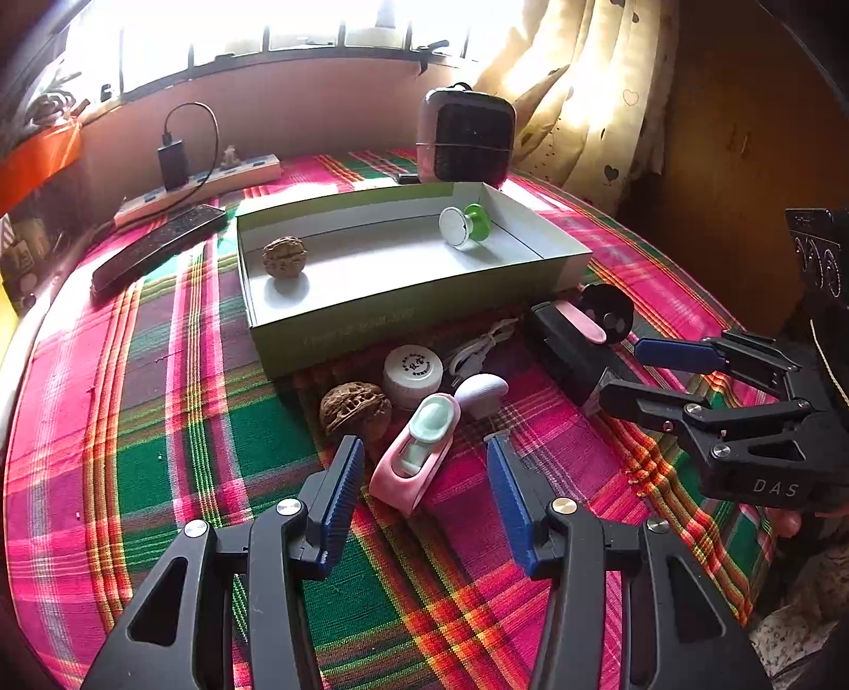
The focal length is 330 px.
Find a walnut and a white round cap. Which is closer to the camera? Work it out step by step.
Walnut: at (358, 408), depth ≈ 12.6 cm
White round cap: at (411, 367), depth ≈ 14.8 cm
Compare the depths: 12.6 < 14.8
Answer: walnut
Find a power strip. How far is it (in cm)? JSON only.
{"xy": [254, 171], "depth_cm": 34.5}
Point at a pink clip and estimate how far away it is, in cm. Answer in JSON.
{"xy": [402, 492], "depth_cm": 11.1}
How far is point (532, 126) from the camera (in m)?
0.564
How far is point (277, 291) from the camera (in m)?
0.200
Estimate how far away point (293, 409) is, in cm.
14.7
